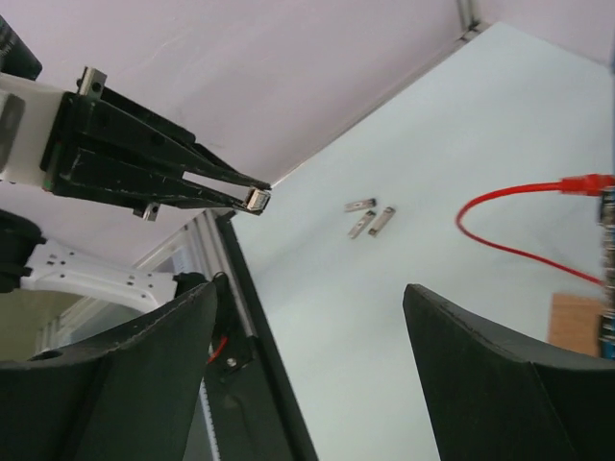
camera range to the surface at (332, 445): 50.8 cm
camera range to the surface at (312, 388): 56.2 cm
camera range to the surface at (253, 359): 62.8 cm
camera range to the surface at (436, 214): 61.5 cm
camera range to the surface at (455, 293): 53.7 cm
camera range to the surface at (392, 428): 48.4 cm
